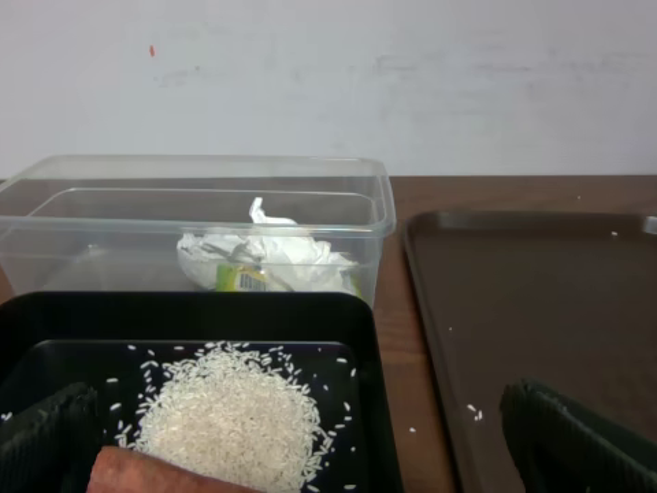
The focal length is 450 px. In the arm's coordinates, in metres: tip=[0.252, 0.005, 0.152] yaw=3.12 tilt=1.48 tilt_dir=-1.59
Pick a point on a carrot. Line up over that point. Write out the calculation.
Carrot: pixel (153, 471)
Going straight down, the gripper lands: below the picture
Error right in the picture ≈ -0.073 m
Error up in the picture ≈ 0.068 m
Picture right, in the arm's axes = (cos(yaw), sin(yaw)) = (cos(3.12), sin(3.12)) = (-1.000, 0.022)
Picture up, in the arm's axes = (-sin(yaw), cos(yaw)) = (-0.022, -1.000)
Move = error right × picture right + error up × picture up = -0.073 × (-1.000, 0.022) + 0.068 × (-0.022, -1.000) = (0.072, -0.070) m
Target = tip + move = (0.252, 0.005) + (0.072, -0.070) = (0.324, -0.065) m
Distance to move = √(0.072² + (-0.070)²) = 0.100 m
Lined up before the move (within 0.02 m)? 0.100 ≥ 0.02, so no
